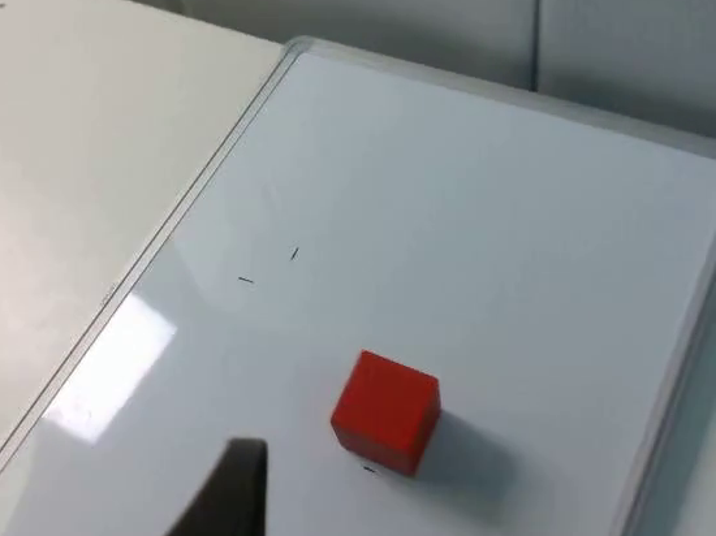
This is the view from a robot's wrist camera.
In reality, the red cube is 5.7 centimeters wide.
